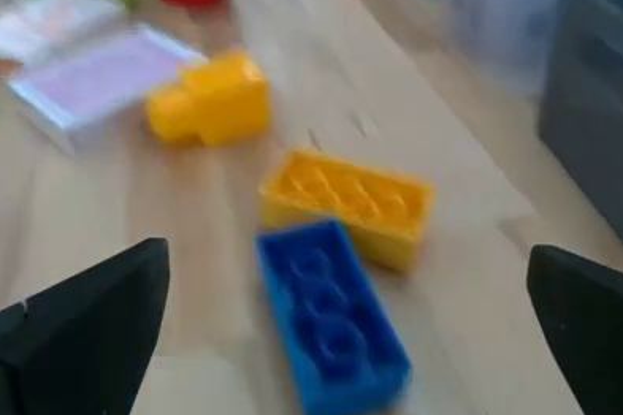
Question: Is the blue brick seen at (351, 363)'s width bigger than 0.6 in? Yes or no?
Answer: yes

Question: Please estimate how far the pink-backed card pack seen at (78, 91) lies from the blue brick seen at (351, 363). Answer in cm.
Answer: about 20.6 cm

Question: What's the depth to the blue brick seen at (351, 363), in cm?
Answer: about 14.9 cm

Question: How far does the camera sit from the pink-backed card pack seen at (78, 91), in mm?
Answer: about 272 mm

